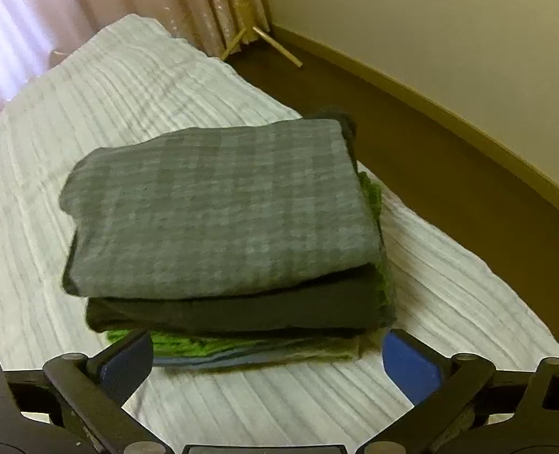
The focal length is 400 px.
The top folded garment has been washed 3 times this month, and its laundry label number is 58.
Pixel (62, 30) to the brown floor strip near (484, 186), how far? ~1643 millimetres
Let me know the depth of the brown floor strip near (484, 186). Roughly 1229 millimetres.
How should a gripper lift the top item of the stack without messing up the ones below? Pinch only the top layer gently and lift it slowly straight up, keeping its folds together.
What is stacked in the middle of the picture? A pile of folded clothes
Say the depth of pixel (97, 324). It's about 327 millimetres away.
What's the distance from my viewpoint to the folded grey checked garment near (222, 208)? 331 millimetres, roughly.
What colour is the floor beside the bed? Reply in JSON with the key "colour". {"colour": "brown"}
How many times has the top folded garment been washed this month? 3 times
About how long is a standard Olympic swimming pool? A standard Olympic swimming pool is 50 metres long.
